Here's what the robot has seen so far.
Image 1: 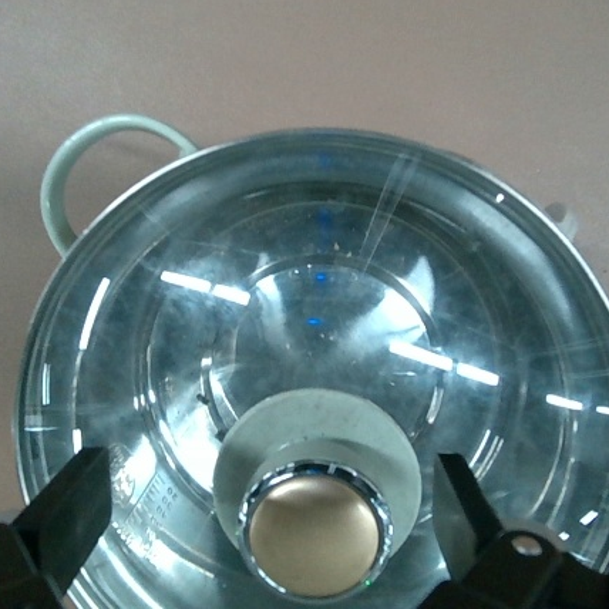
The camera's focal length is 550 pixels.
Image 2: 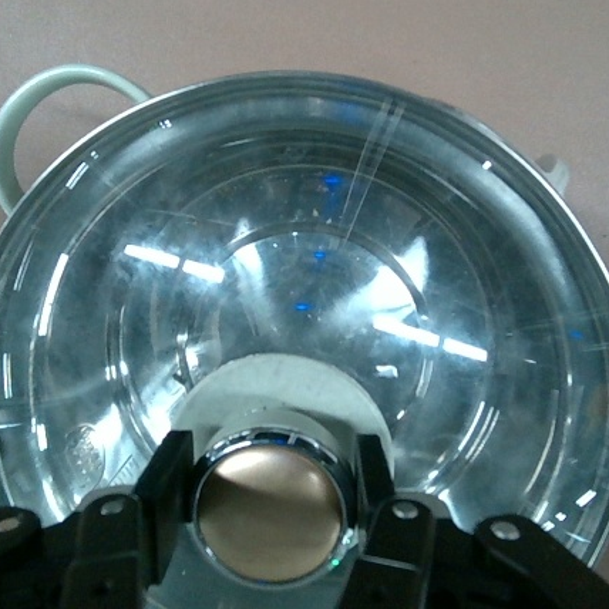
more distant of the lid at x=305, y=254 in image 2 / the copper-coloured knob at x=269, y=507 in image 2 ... The lid.
